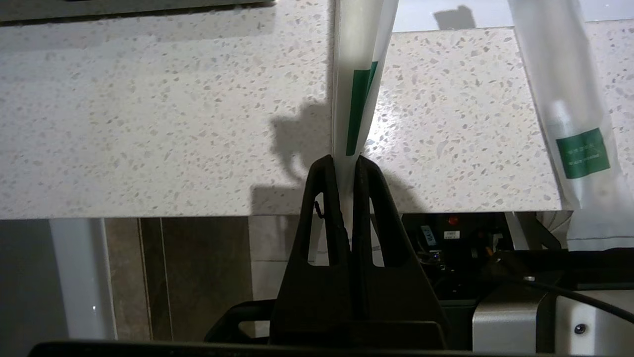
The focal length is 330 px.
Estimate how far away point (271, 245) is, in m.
1.169
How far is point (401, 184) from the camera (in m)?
0.238
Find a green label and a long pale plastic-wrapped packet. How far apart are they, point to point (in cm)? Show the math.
Green label: pixel (582, 148), depth: about 20.9 cm
Long pale plastic-wrapped packet: pixel (575, 120), depth: about 20.8 cm
Gap in the image plane: about 1.8 cm
Depth gap = 20.9 - 20.8 = 0.1 cm
Straight-line distance = sqrt(gap in the image plane^2 + depth gap^2) = sqrt(1.8^2 + 0.1^2) = 1.8 cm
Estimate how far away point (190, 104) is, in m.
0.241
